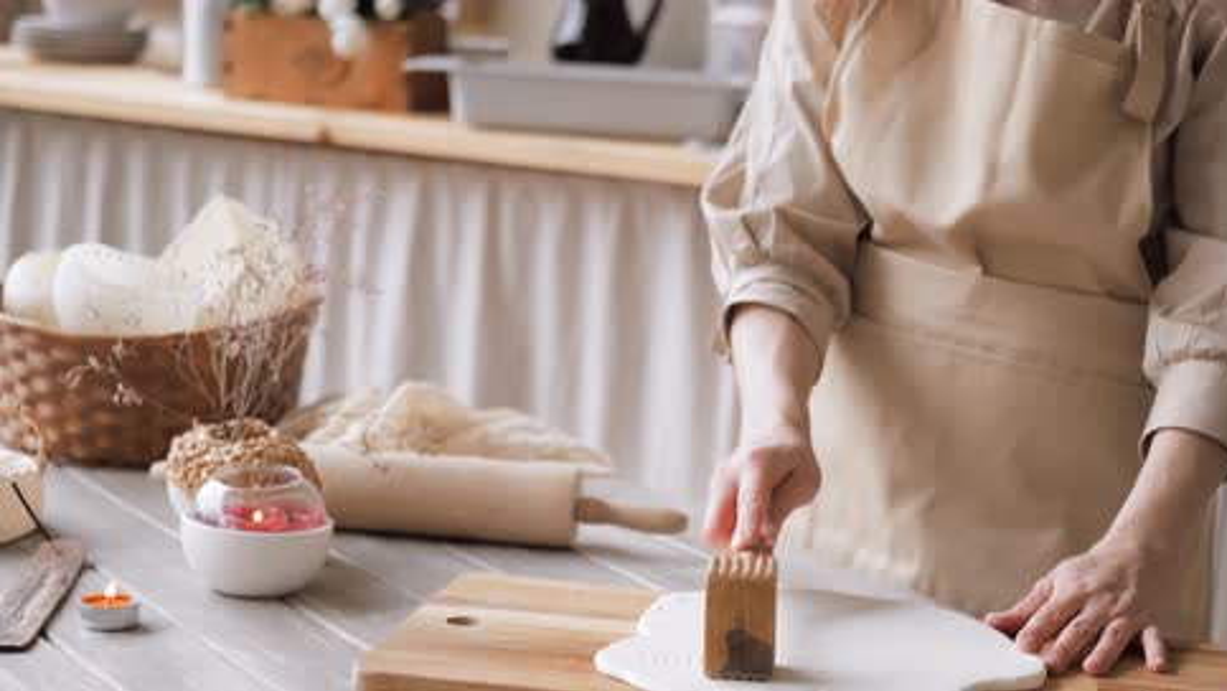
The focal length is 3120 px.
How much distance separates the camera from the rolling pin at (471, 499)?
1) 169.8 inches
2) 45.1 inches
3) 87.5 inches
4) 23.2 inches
3
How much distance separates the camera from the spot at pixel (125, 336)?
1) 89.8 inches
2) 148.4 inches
1
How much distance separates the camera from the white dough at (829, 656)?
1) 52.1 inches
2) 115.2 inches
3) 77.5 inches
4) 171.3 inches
3
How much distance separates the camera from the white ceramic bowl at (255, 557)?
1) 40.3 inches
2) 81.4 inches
2
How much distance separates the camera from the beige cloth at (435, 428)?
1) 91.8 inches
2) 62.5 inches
1
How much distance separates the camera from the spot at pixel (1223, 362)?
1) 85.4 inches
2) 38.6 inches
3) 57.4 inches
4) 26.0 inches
1
